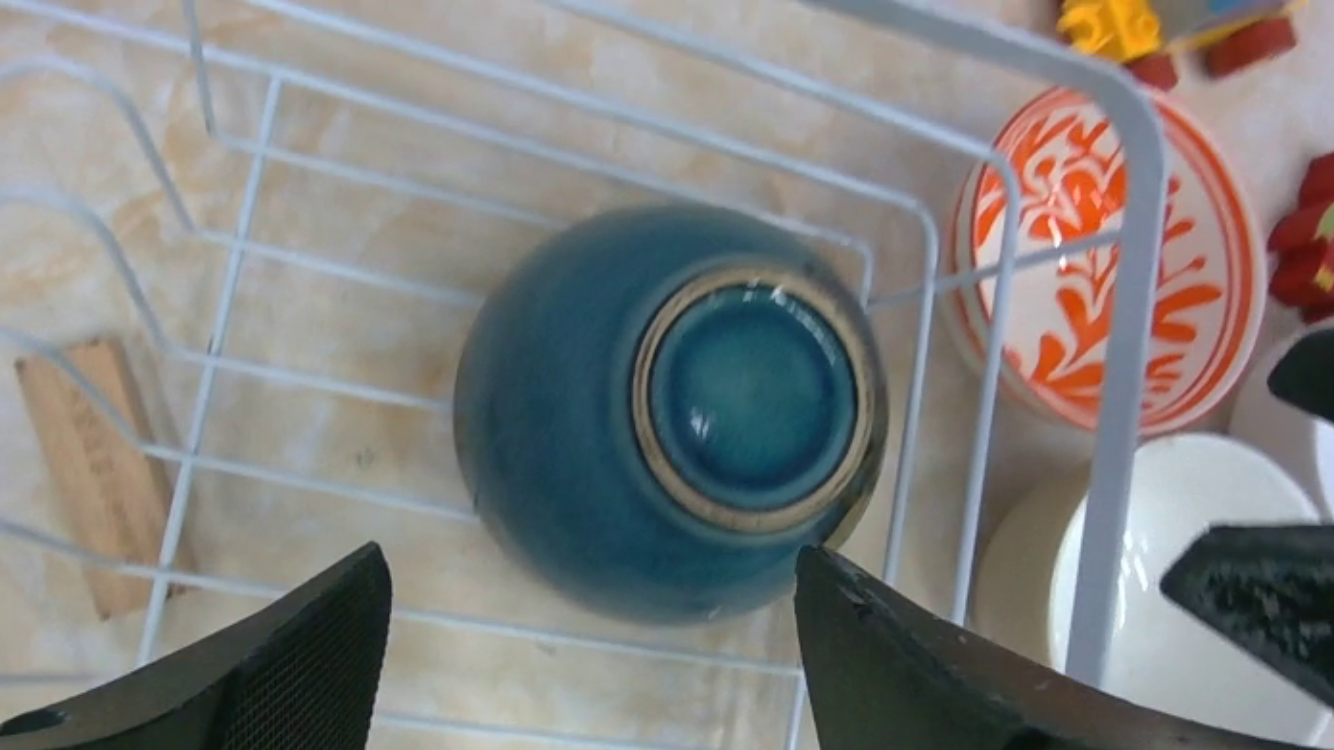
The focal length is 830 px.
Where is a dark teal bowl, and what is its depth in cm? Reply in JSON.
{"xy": [672, 411], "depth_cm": 18.4}
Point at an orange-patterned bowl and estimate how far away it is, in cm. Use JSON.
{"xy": [1056, 142], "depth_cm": 28.1}
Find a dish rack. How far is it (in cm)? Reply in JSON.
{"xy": [599, 173], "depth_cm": 28.0}
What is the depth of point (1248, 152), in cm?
35.1
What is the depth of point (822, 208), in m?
0.301
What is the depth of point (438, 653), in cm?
26.0
